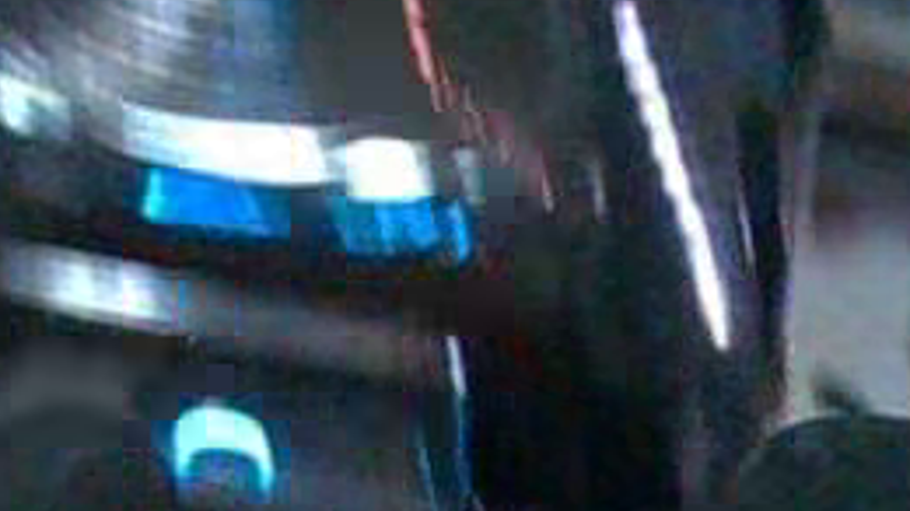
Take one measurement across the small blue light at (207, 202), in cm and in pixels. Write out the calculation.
Real span ≈ 5.5 cm
Edges: (145, 194), (284, 213)
Span in pixels = √((284 − 145)² + (213 − 194)²) = 140 px
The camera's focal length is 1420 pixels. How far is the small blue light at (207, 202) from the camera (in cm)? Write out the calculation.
Depth = focal length × real span / span in pixels = 1420 × 5.5 / 140 = 55.8 cm
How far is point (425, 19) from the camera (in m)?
0.570
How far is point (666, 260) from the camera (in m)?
0.559
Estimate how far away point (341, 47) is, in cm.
56.7
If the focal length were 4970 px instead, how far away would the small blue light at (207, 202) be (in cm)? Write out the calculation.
Depth = focal length × real span / span in pixels = 4970 × 5.5 / 140 = 195.2 cm
